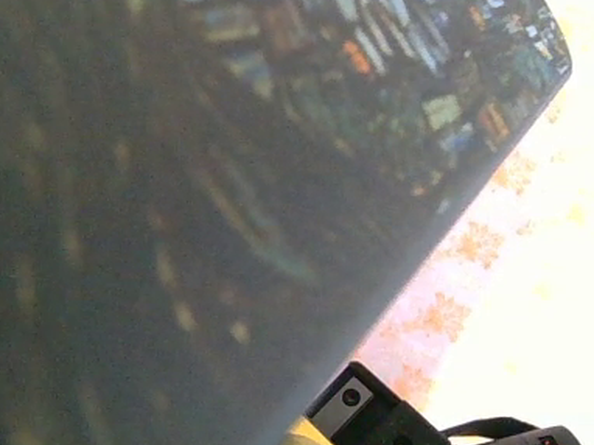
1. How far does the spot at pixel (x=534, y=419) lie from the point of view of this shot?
Its depth is about 0.704 m.
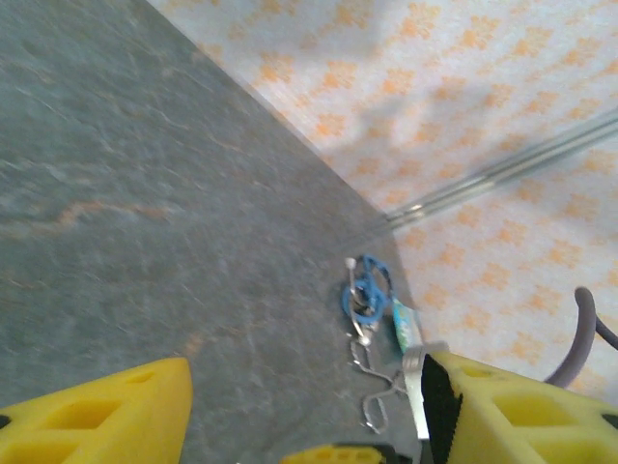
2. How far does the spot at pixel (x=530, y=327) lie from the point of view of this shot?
Its depth is about 0.681 m.
